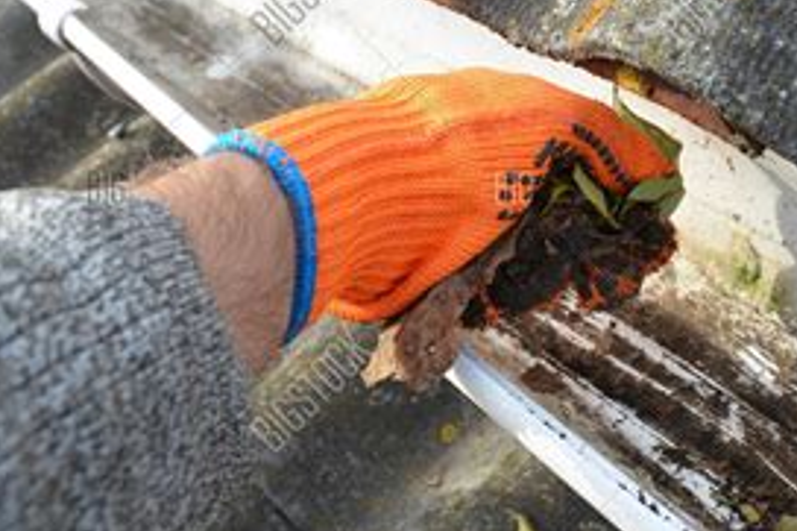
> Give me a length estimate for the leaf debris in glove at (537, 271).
17.4 centimeters
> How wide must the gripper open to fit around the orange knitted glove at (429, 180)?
8.8 centimeters
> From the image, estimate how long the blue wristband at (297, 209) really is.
8.4 centimeters
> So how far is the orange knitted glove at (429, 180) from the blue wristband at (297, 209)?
6.9 centimeters
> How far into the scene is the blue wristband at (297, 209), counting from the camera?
75.3 centimeters
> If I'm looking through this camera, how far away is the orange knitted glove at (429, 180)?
79.6 centimeters
